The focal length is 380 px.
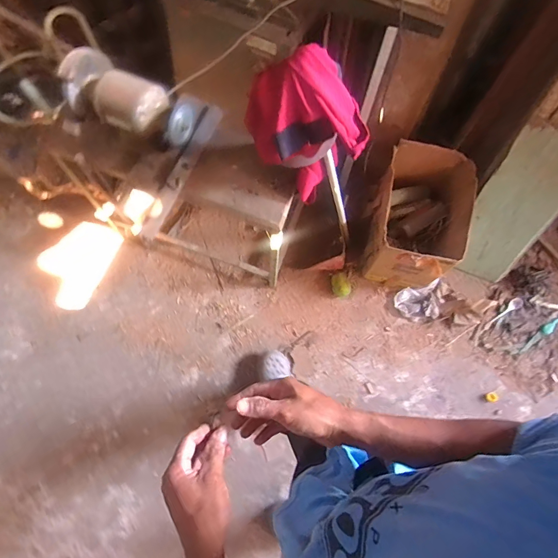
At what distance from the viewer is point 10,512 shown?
1.30m

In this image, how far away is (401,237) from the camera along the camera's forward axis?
59.10 inches

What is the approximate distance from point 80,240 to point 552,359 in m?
1.97

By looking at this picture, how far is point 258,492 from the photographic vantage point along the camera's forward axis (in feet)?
4.52

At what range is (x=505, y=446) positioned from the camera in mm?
418

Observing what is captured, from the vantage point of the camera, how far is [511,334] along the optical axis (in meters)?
1.50

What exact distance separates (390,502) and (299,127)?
554 millimetres

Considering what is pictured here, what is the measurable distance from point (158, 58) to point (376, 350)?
171.2 centimetres

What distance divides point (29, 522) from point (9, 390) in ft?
1.48

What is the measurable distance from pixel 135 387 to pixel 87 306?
0.39 metres

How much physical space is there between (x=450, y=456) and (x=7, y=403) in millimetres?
1551

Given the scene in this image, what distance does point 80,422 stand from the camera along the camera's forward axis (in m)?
1.38

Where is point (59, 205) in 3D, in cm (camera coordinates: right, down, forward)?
(-94.7, -31.9, 163.1)

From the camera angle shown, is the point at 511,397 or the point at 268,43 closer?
the point at 268,43

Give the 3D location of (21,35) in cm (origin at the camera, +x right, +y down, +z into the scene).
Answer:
(-106.0, -100.2, 153.6)

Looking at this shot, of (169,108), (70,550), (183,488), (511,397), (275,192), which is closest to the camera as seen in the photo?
(183,488)

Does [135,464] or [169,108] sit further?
[135,464]

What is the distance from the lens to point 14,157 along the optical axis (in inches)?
63.47

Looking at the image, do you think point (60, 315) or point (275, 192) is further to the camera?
point (60, 315)

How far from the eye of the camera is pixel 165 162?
97.0cm

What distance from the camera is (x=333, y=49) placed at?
1.42 metres

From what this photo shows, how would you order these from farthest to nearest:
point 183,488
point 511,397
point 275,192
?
1. point 511,397
2. point 275,192
3. point 183,488

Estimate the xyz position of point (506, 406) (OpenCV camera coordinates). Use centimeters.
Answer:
(85.1, 47.3, 142.7)
